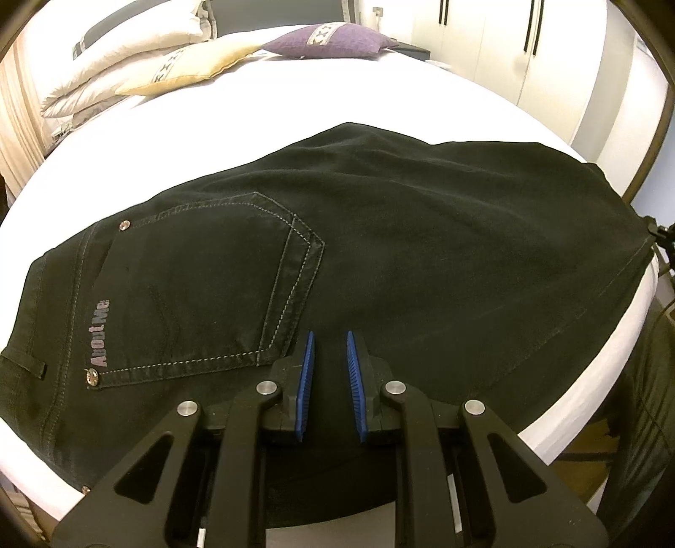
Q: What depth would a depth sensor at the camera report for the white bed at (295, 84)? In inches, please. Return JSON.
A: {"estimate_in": 19}
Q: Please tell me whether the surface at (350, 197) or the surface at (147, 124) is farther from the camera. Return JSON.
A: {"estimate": "surface at (147, 124)"}
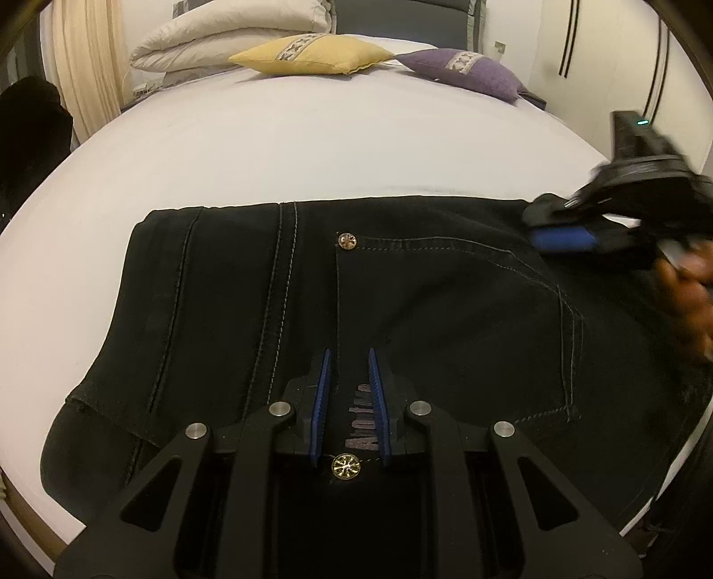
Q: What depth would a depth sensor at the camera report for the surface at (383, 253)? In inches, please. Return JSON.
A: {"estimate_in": 6}
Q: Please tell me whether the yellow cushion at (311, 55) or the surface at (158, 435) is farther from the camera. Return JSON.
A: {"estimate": "yellow cushion at (311, 55)"}
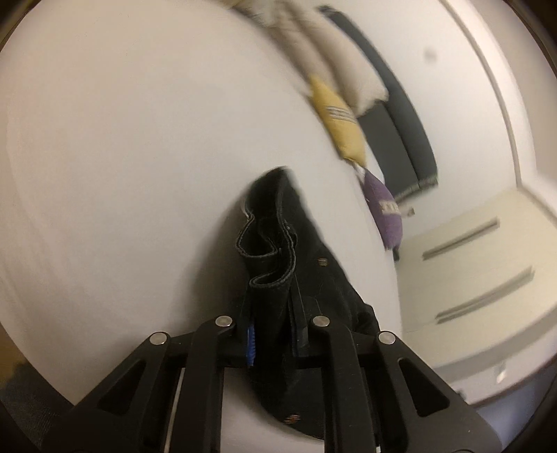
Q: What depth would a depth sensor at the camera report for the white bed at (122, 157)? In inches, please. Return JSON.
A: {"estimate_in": 6}
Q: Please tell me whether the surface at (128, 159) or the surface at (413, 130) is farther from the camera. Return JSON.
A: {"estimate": "surface at (413, 130)"}
